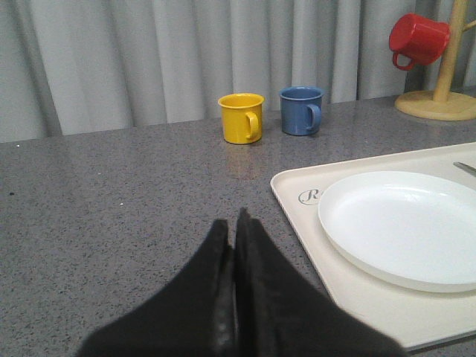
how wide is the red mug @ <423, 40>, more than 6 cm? yes
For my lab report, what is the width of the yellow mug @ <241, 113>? 6.8 cm wide.
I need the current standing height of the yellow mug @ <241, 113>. I'd say 6.8 cm.
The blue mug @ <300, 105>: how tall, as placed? It stands 6.8 cm high.
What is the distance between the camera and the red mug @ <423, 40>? Maybe 61.5 cm.
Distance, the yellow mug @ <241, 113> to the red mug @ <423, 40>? That's roughly 33.0 cm.
